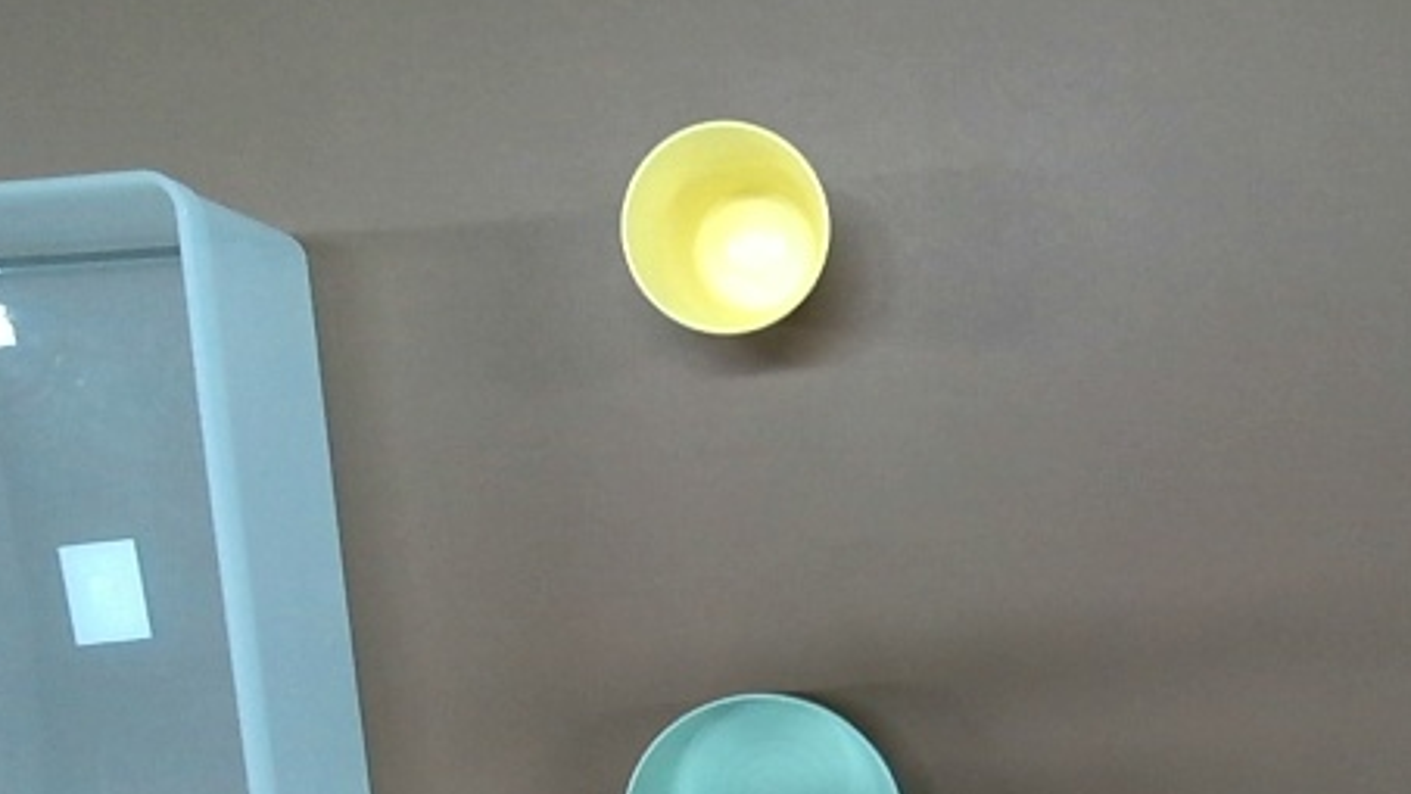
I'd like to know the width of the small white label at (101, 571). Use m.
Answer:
0.036
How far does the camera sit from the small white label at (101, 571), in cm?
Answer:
54.5
